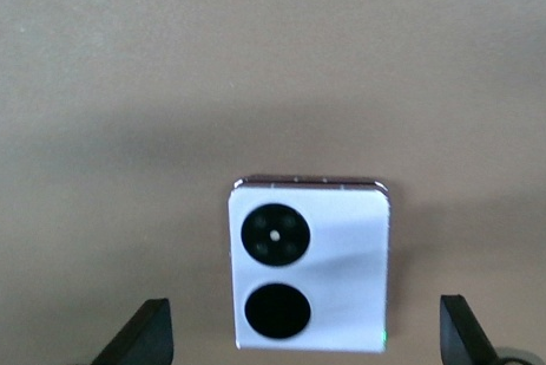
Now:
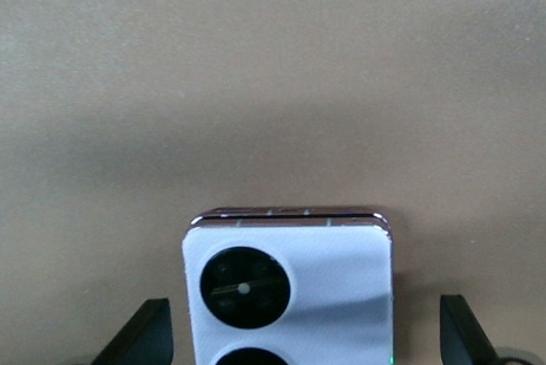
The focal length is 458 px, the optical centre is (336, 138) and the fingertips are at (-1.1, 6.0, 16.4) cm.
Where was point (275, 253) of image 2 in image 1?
[300, 209]
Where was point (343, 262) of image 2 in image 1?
[351, 219]
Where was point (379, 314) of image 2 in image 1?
[376, 262]
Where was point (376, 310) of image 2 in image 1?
[375, 258]
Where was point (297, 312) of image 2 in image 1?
[314, 256]
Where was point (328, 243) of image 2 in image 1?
[341, 203]
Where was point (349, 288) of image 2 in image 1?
[355, 240]
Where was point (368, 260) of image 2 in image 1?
[371, 218]
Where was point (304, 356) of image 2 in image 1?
[318, 290]
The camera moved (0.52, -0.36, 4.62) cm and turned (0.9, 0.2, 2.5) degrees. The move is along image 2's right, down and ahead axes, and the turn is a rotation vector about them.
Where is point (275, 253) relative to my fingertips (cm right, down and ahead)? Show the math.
In image 1: (300, 209)
Lens distortion: small
Corrected for the turn = (300, 209) rotated by (-0.9, -0.2, -2.5) degrees = (302, 218)
Parallax in y = 218 - 253 = -35 px
Pixels from centre = 218 - 138 = 80 px
Depth = (focal length × move down - pixels from centre × move ahead) / parallax = (458 × (-0.36) - 80 × 4.62) / (-35) = (-164.88 - 369.6) / (-35) = -534.48 / (-35) = 15.3 cm
Right of the camera = (x - centre x) × depth / focal length = (275 - 336) × 15.3 / 458 = -2.0 cm
Down from the camera = (y - centre y) × depth / focal length = (253 - 138) × 15.3 / 458 = 3.8 cm
Offset = (right, down, depth) - fingertips = (-2.0, 3.8, 15.3) - (-1.1, 6.0, 16.4) = (-0.9, -2.2, -1.1) cm
If I closed now, would that point be between the fingertips? no
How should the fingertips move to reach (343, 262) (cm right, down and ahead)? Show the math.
In image 1: (351, 219)
Lens distortion: small
Corrected for the turn = (351, 219) rotated by (-0.9, -0.2, -2.5) degrees = (353, 226)
Parallax in y = 226 - 262 = -36 px
Pixels from centre = 226 - 138 = 88 px
Depth = (focal length × move down - pixels from centre × move ahead) / parallax = (458 × (-0.36) - 88 × 4.62) / (-36) = (-164.88 - 406.56) / (-36) = -571.44 / (-36) = 15.9 cm
Right of the camera = (x - centre x) × depth / focal length = (343 - 336) × 15.9 / 458 = 0.2 cm
Down from the camera = (y - centre y) × depth / focal length = (262 - 138) × 15.9 / 458 = 4.3 cm
Offset = (right, down, depth) - fingertips = (0.2, 4.3, 15.9) - (-1.1, 6.0, 16.4) = (1.3, -1.7, -0.5) cm
If I closed now, would that point be between the fingertips? maybe
